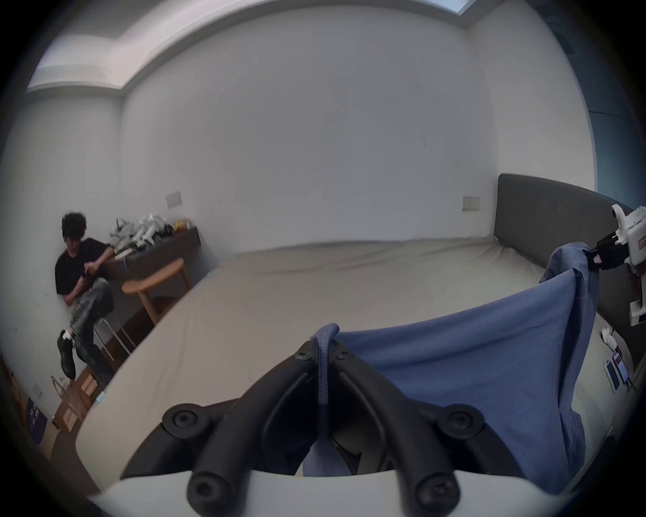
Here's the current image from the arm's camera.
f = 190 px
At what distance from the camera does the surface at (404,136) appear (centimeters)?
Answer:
94 centimeters
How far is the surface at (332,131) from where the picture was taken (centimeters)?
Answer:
96 centimeters
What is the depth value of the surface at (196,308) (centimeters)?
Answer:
70 centimeters
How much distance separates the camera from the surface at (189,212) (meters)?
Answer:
1.19 meters
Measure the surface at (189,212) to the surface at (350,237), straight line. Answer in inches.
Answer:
48 inches
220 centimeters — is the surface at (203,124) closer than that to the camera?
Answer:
yes
